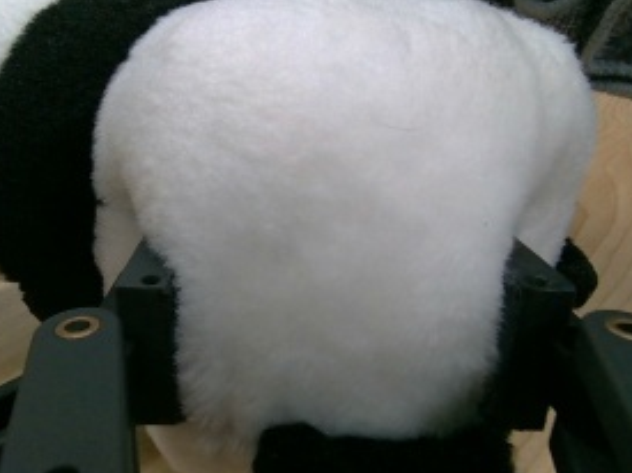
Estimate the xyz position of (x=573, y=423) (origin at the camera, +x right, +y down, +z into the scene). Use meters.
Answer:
(0.035, 0.026, 0.072)

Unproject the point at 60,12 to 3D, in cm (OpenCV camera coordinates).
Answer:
(-5.7, -5.0, 10.6)

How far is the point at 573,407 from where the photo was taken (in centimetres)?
7.2

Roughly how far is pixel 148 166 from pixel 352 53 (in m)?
0.036

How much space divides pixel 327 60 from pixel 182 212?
0.102 ft

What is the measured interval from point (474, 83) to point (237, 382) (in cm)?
5.9

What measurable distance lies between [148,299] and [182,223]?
13 mm

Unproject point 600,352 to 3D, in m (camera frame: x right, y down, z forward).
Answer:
(0.036, 0.015, 0.066)

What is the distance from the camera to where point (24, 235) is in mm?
117

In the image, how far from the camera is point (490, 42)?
8.0 centimetres

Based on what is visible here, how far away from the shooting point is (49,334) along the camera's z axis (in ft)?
0.214

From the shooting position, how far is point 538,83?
0.084m

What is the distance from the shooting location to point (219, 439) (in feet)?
0.269

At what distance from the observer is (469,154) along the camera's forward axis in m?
0.077

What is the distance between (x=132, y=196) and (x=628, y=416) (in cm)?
7.4

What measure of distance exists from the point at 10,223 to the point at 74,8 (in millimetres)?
53

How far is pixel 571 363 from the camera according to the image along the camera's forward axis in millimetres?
72

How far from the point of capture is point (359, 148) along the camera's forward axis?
0.235 feet
